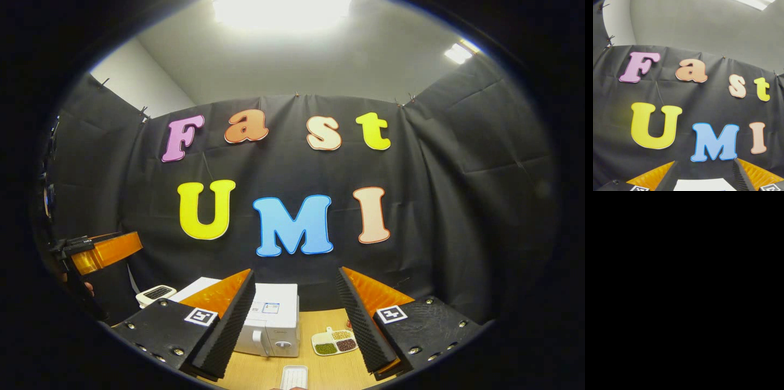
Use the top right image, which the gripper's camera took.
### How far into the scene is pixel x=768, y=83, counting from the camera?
Depth: 107.3 cm.

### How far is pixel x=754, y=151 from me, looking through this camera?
71.6 cm or so.

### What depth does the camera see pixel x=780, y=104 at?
Estimated at 92.6 cm.

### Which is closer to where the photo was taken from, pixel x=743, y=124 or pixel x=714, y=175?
The nearer one is pixel x=714, y=175.

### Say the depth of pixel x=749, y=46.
Somewhere near 207.0 cm.

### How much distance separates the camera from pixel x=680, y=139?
Approximately 70.6 cm.

